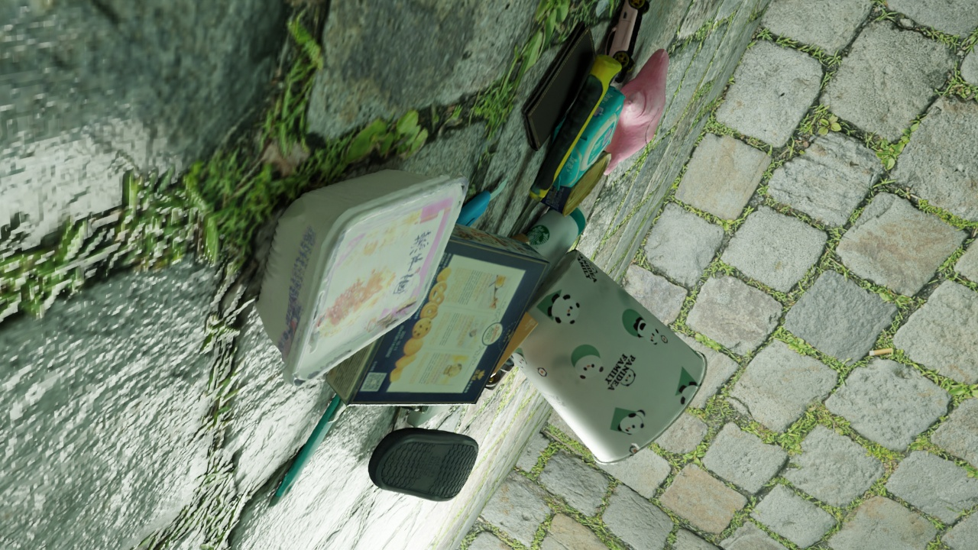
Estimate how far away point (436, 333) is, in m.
0.659
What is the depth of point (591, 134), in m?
0.901
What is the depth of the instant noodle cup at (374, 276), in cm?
50.2
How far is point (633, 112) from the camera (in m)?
1.065
